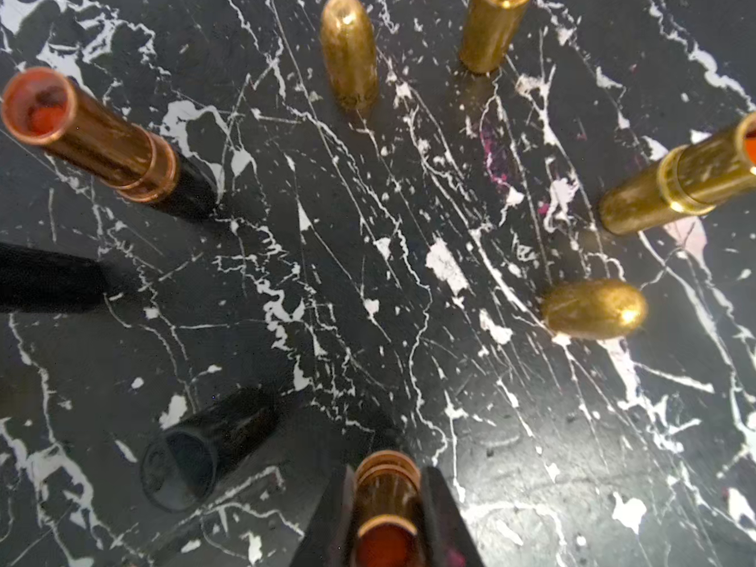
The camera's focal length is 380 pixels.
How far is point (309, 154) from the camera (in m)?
0.147
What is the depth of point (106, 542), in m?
0.134
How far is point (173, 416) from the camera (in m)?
0.138
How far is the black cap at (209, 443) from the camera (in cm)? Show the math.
Real size ~ 1.9 cm
Edges: (185, 419), (234, 470)
Size in pixels = sqrt((234 - 185)**2 + (470 - 419)**2) = 71 px
Depth = focal length * real size / size in pixels = 380 * 1.9 / 71 = 10.2 cm
